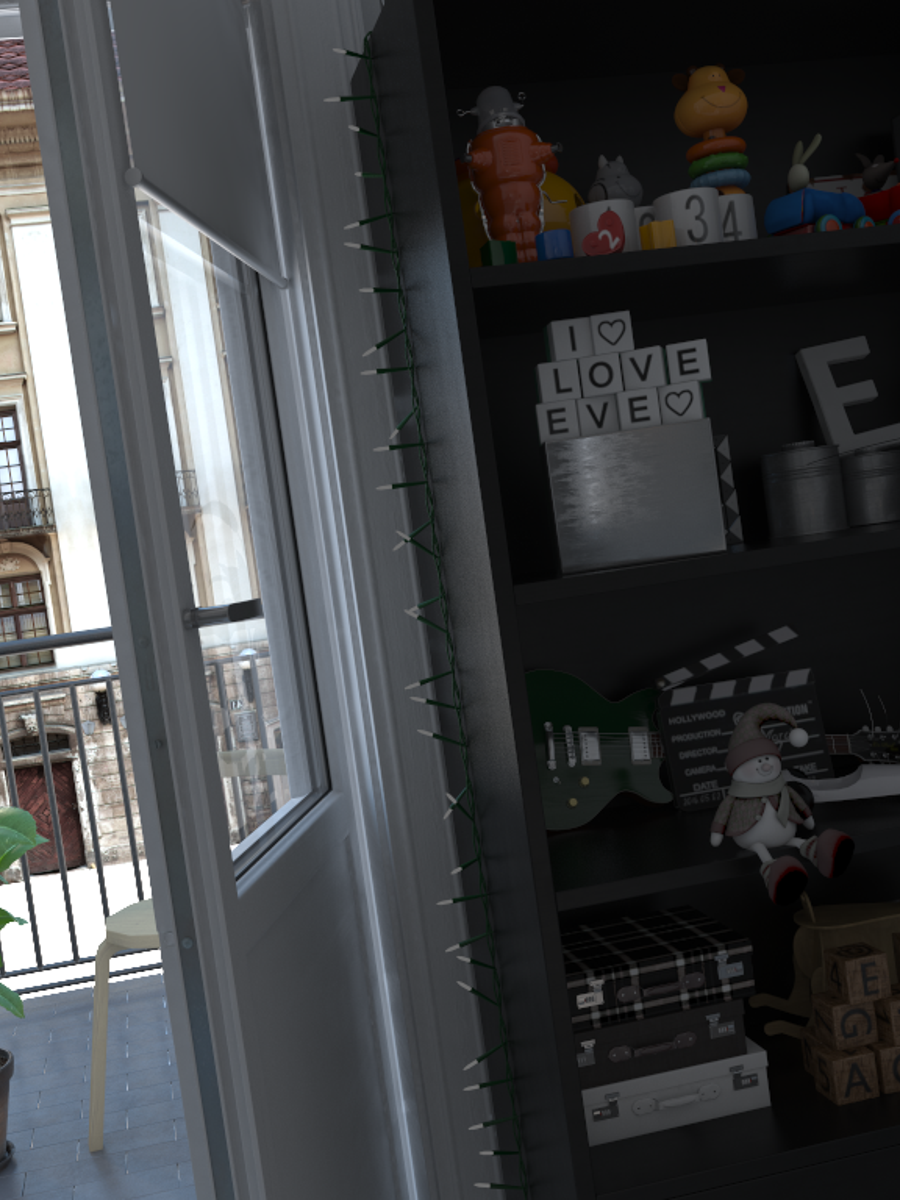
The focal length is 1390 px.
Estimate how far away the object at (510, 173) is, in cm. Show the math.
Edge pixels: (491, 86), (536, 260)
Actual size: about 18.5 cm
Size in pixels = sqrt((536 - 491)^2 + (260 - 86)^2) = 180 px
Depth = focal length * actual size / size in pixels = 1390 * 18.5 / 180 = 142.9 cm
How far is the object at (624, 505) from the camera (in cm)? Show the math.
Edge pixels: (552, 509), (719, 485)
Actual size: about 17.8 cm
Size in pixels = sqrt((719 - 552)^2 + (509 - 485)^2) = 169 px
Depth = focal length * actual size / size in pixels = 1390 * 17.8 / 169 = 146.4 cm
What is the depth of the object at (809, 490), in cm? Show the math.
Edge pixels: (797, 442), (810, 537)
Actual size: about 11.5 cm
Size in pixels = sqrt((810 - 797)^2 + (537 - 442)^2) = 96 px
Depth = focal length * actual size / size in pixels = 1390 * 11.5 / 96 = 166.5 cm
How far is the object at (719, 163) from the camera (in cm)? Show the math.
Edge pixels: (714, 65), (726, 240)
Actual size: about 18.9 cm
Size in pixels = sqrt((726 - 714)^2 + (240 - 65)^2) = 175 px
Depth = focal length * actual size / size in pixels = 1390 * 18.9 / 175 = 150.1 cm
